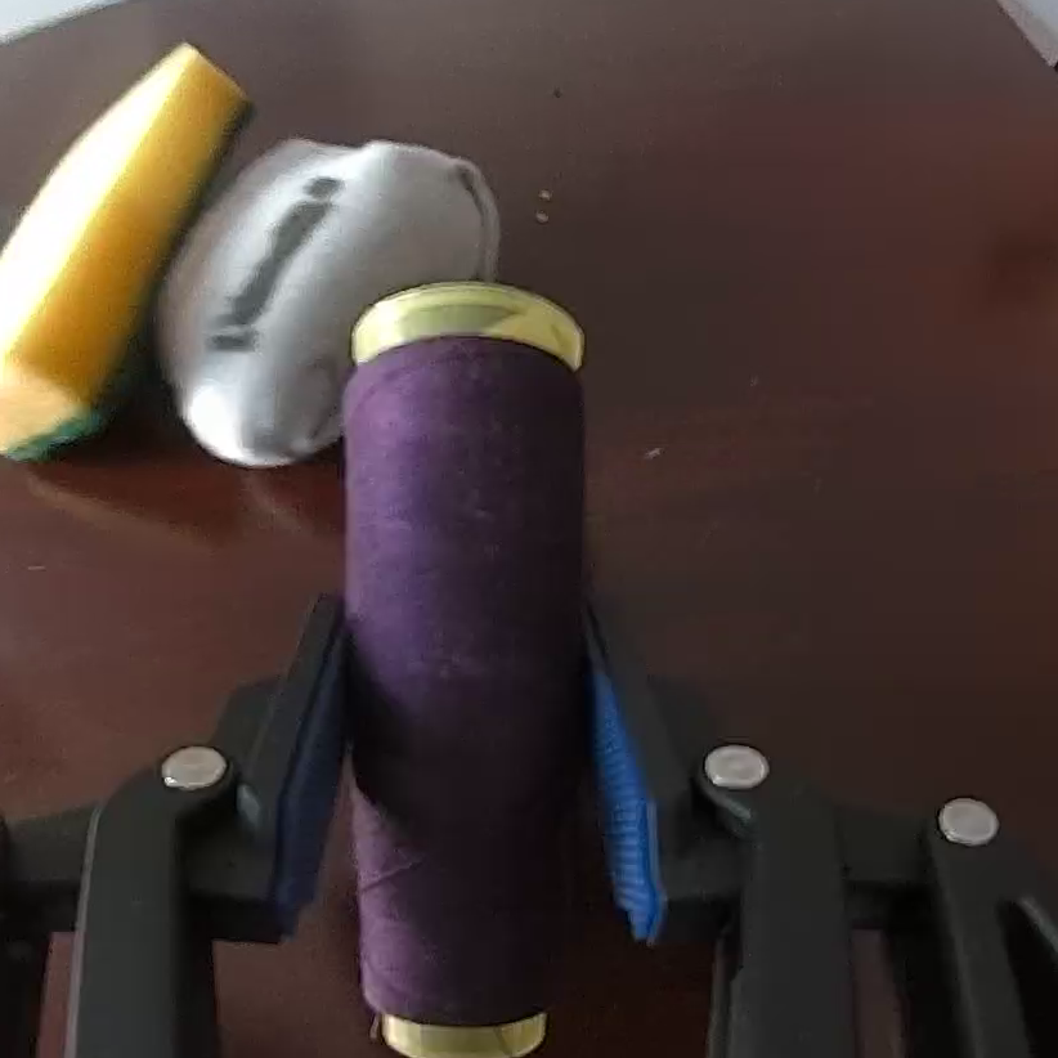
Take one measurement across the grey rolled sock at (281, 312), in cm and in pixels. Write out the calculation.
Actual span: about 8.6 cm
Edge pixels: (180, 418), (437, 151)
Span in the image = sqrt((437 - 180)^2 + (418 - 151)^2) = 371 px
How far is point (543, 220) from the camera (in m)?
0.214
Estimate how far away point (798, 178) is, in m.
0.208
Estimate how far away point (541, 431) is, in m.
0.118
